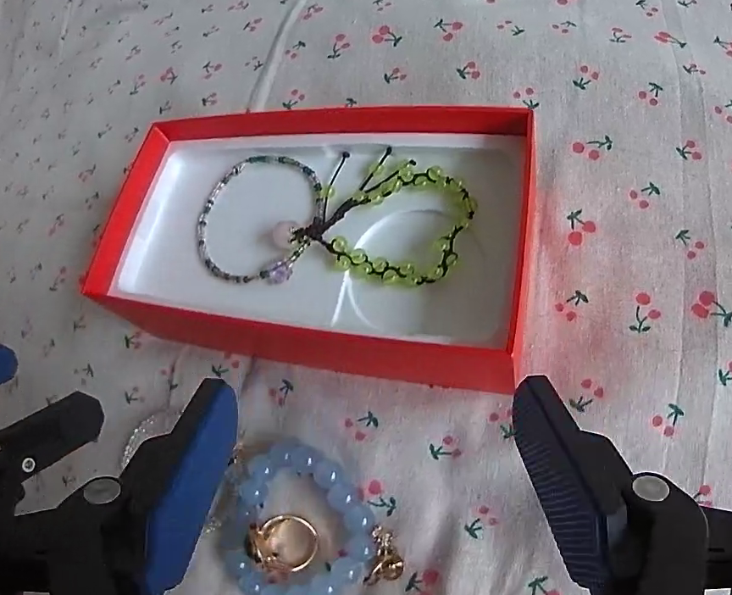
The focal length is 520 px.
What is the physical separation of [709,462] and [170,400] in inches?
9.11

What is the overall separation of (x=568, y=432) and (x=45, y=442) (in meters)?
0.15

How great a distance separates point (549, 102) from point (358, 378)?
156 millimetres

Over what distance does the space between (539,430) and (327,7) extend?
28.9 centimetres

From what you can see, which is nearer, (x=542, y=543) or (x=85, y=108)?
(x=542, y=543)

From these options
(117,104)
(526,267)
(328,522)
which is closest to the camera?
(526,267)

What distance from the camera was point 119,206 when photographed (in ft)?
0.71

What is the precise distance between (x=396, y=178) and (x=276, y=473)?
130 mm

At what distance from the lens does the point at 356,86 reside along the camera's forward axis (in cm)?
26.4

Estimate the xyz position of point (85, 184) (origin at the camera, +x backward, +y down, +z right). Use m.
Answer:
(-0.310, -0.073, -0.190)

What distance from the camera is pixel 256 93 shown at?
284 mm

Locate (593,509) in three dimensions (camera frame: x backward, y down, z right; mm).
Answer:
(-73, 34, 36)

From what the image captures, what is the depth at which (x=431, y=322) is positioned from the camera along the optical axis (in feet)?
0.58

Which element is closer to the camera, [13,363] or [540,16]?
[13,363]

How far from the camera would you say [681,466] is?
0.516 ft

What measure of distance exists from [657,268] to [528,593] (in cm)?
13.6

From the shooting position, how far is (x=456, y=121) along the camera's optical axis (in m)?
0.19

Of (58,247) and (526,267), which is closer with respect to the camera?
(526,267)

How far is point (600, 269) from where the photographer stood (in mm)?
198

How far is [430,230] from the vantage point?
7.47 inches

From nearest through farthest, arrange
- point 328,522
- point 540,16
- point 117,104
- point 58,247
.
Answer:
point 328,522, point 540,16, point 58,247, point 117,104

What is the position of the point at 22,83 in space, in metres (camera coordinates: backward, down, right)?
(-0.443, -0.223, -0.377)

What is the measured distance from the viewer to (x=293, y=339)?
0.585 feet
